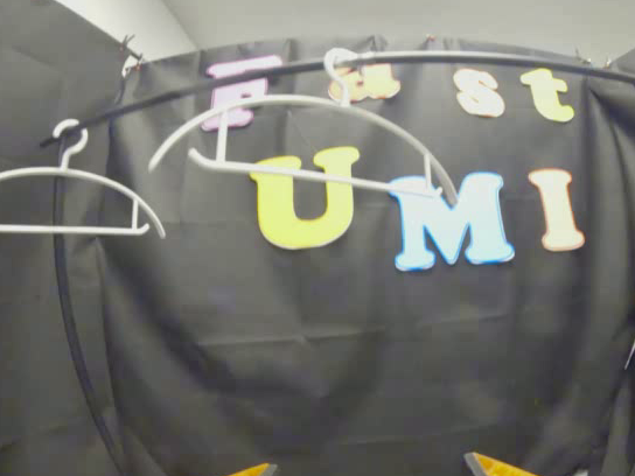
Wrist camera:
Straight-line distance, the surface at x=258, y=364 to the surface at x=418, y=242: 57 centimeters.
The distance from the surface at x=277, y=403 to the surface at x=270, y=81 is 117 centimeters.
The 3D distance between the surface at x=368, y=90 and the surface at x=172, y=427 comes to 137 centimeters.
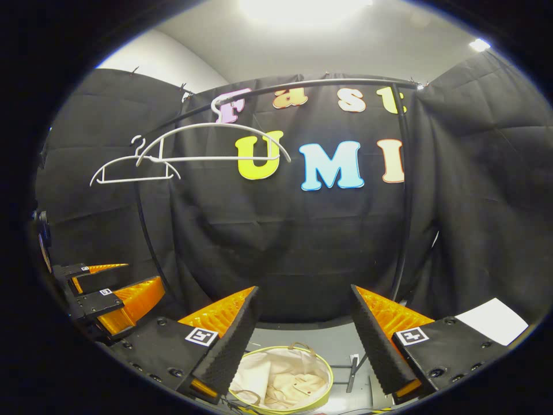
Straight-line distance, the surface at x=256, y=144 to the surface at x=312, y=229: 65 centimeters.
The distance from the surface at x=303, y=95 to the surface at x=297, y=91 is 6 centimeters.
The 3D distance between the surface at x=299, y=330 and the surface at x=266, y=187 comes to 119 centimeters.
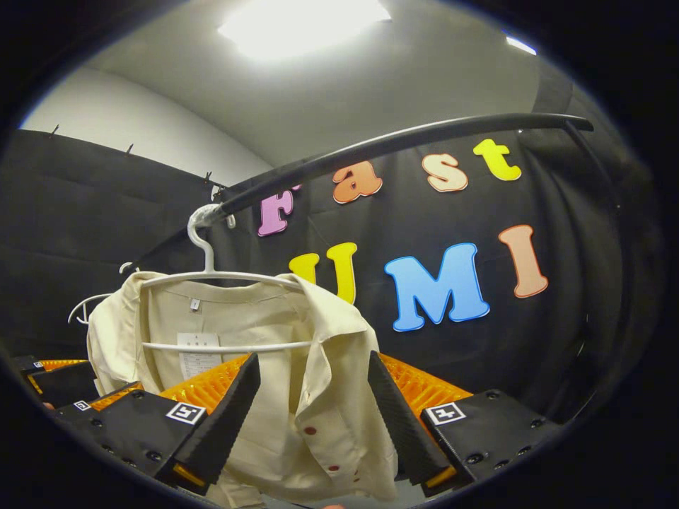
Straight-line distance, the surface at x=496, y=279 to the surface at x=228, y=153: 284 centimeters.
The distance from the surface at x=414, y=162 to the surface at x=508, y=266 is 64 centimeters.
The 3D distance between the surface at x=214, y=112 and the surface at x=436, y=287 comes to 290 centimeters.
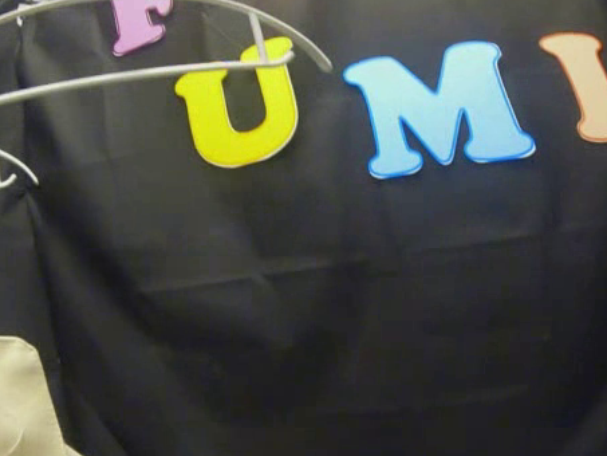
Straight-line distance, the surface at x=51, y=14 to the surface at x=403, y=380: 156 centimeters.
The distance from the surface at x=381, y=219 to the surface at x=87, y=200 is 70 centimeters.
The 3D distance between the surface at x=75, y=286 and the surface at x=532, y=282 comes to 104 centimeters.
